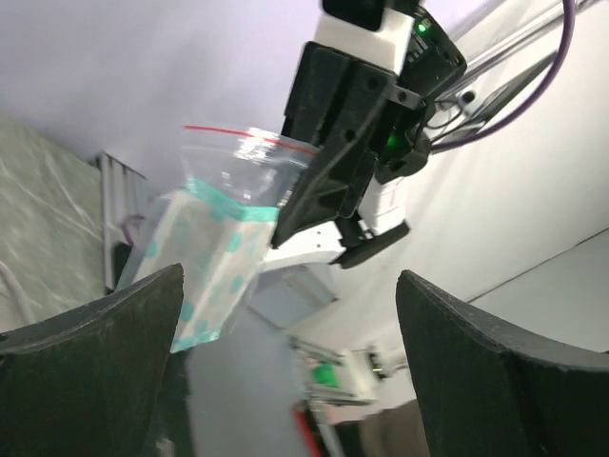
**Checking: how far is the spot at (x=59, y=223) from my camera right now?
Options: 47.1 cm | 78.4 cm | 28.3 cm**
47.1 cm

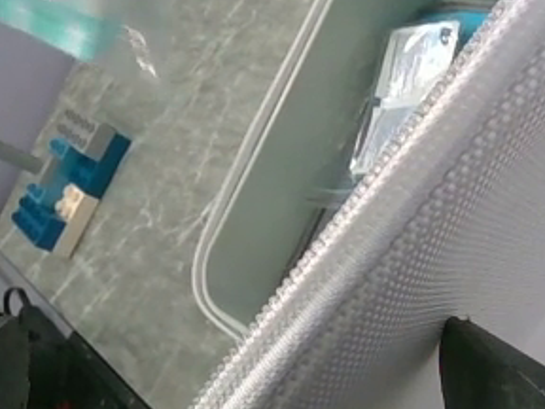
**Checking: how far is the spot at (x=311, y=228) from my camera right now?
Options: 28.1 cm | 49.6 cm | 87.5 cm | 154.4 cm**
49.6 cm

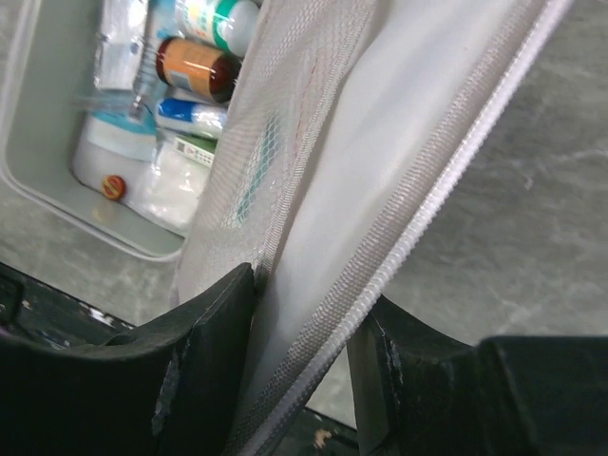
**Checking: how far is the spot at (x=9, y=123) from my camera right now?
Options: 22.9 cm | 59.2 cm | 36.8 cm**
36.8 cm

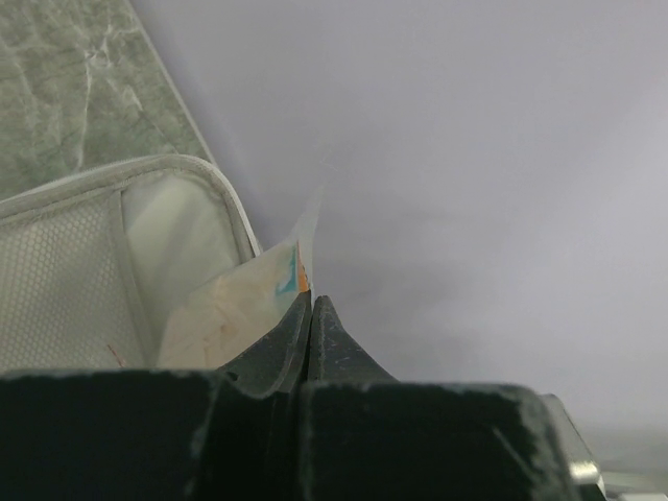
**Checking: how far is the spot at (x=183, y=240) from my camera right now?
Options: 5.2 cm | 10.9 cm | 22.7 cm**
22.7 cm

